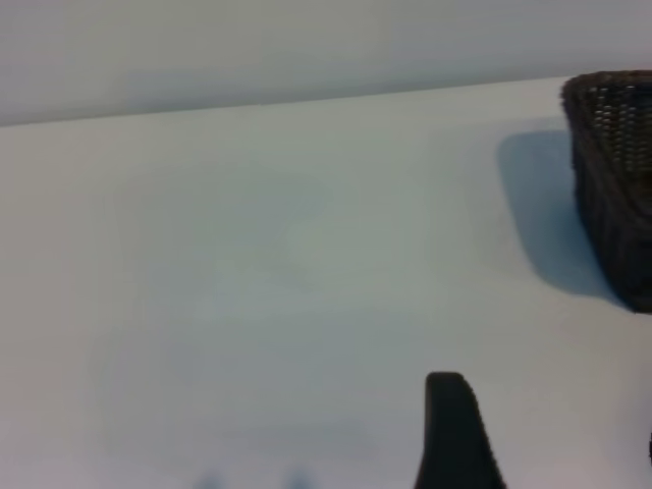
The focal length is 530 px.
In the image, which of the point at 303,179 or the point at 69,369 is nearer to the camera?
the point at 69,369

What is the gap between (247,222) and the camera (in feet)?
1.275

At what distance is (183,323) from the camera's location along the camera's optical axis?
0.332 metres

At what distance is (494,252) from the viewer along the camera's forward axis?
36.0 cm

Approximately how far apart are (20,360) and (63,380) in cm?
3.3

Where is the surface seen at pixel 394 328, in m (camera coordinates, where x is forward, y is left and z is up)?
(0.321, -0.038, -0.060)

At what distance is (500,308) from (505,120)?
0.200 metres

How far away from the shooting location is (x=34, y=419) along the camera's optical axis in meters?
0.292

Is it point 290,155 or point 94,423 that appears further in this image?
point 290,155

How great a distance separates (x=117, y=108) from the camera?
0.505 meters

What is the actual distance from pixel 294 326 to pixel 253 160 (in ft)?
0.546

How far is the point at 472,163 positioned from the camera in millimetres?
422

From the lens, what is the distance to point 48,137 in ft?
1.532

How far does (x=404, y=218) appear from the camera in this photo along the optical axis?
1.259 ft

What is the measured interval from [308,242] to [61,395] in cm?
17.6

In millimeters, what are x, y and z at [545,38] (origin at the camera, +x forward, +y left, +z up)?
(503, -202, 183)

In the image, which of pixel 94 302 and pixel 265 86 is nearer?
pixel 94 302

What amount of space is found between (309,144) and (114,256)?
17.8 centimetres

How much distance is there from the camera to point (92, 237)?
385mm

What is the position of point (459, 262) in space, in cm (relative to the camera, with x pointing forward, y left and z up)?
(35.5, -8.6, -2.1)
